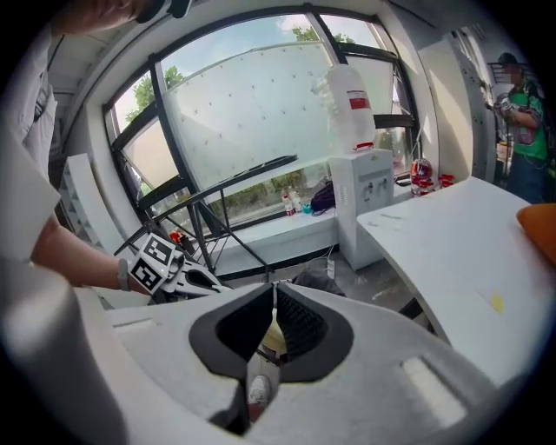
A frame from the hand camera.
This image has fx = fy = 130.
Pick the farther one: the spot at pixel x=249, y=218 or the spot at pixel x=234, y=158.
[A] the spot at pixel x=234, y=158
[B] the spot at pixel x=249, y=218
[B]

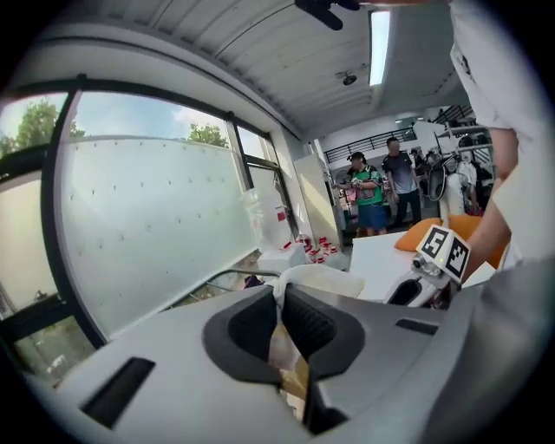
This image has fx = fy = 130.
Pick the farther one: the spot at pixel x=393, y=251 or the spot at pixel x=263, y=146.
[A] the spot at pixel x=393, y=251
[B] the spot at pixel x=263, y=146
[B]

